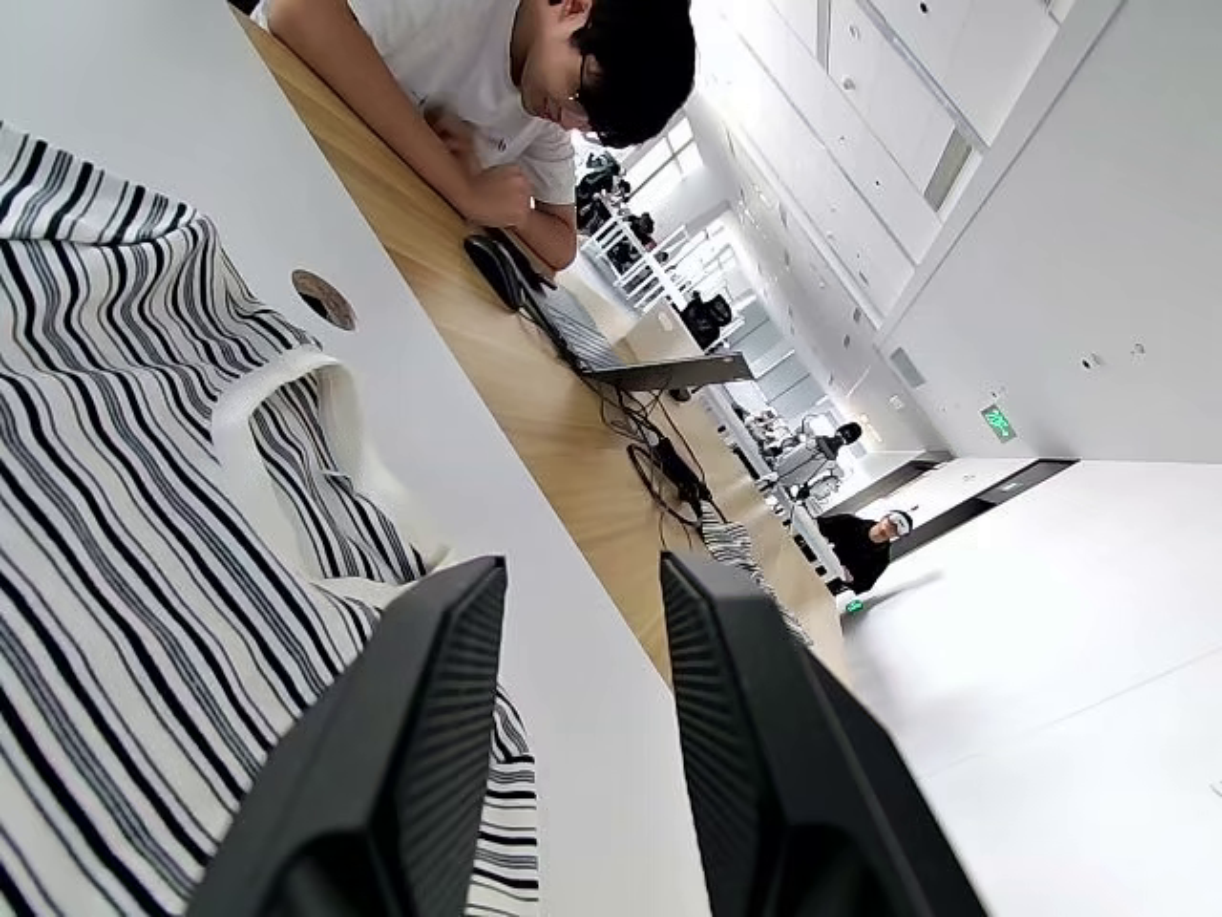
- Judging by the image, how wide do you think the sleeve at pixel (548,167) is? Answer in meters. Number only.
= 0.076
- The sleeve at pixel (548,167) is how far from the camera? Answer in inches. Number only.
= 33.0
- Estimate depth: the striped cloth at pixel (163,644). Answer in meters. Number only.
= 0.168
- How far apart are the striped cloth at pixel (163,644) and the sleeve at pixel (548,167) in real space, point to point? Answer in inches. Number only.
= 33.5
